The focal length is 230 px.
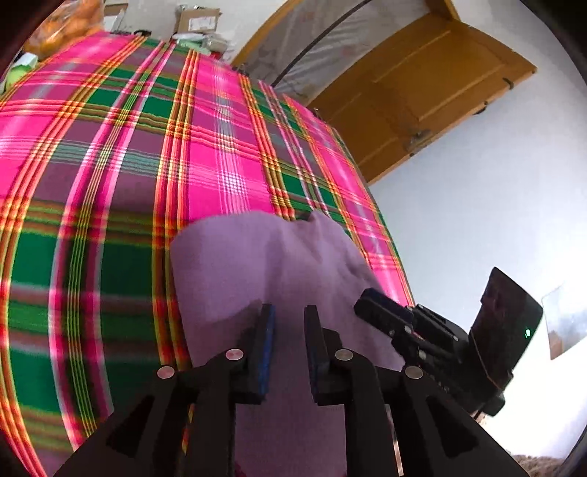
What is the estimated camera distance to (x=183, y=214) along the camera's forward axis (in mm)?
160

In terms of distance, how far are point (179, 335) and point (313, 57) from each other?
1.913m

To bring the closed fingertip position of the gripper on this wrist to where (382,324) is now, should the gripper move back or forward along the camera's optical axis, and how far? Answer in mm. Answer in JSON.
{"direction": "forward", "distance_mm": 34}

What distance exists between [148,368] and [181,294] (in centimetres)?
5.0

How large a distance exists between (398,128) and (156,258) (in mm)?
1326

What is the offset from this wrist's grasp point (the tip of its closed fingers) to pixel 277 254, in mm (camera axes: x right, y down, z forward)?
(-10, -33, 35)

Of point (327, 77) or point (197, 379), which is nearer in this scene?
point (197, 379)

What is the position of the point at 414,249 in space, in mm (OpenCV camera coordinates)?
(722, -13, 1195)

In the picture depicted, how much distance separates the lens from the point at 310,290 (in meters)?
0.170

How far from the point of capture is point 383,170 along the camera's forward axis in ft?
3.587

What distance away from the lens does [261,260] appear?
6.04 inches

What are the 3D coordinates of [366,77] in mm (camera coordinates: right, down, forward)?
(535, -1259, 1208)

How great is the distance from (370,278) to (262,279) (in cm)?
14.3

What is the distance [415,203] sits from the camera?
1189 mm

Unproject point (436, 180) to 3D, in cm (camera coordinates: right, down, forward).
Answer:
(84.4, -42.0, 108.4)

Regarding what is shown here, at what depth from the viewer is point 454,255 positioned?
39.92 inches

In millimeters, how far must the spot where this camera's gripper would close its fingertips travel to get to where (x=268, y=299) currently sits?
20

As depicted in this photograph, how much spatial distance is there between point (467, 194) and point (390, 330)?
4.105ft

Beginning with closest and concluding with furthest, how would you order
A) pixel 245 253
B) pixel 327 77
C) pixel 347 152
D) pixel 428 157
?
pixel 245 253 → pixel 347 152 → pixel 428 157 → pixel 327 77

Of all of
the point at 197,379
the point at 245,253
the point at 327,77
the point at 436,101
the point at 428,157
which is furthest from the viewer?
the point at 327,77

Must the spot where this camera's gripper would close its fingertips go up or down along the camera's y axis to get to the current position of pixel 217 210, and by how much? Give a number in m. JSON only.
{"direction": "up", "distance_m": 0.070}

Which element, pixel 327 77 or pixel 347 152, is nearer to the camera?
pixel 347 152

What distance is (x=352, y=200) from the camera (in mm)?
406

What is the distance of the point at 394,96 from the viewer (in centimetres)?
104.1

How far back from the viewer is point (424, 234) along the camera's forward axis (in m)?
1.150

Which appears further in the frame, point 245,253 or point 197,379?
point 245,253

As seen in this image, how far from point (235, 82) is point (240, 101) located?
8.8 cm
